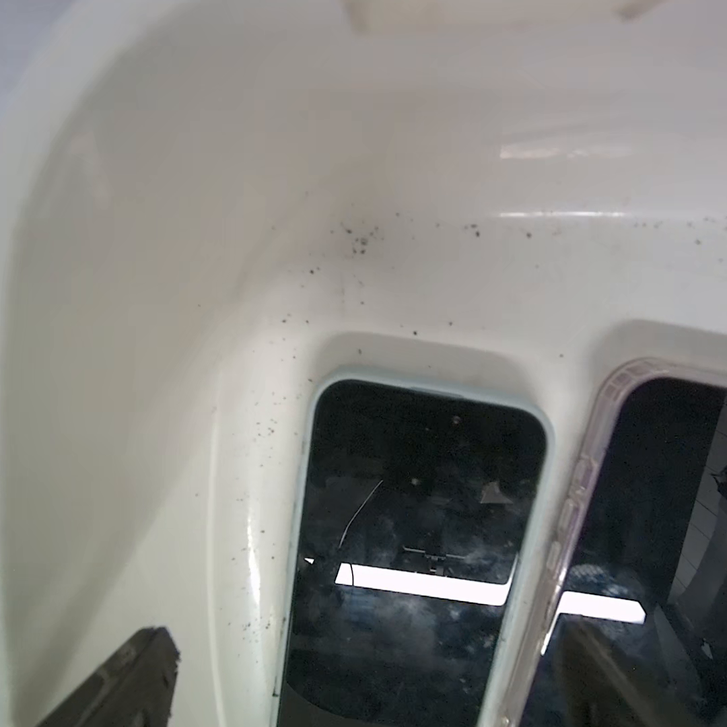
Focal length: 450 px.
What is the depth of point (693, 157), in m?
0.120
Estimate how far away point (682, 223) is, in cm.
12.4
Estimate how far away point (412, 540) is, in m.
0.148
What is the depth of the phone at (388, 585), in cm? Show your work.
Real span: about 7.3 cm
Endpoints: (290, 569), (505, 606)
Apparent span = sqrt((505 - 290)^2 + (606 - 569)^2) = 218 px
Distance = focal length * real span / apparent span = 450 * 7.3 / 218 = 15.1 cm
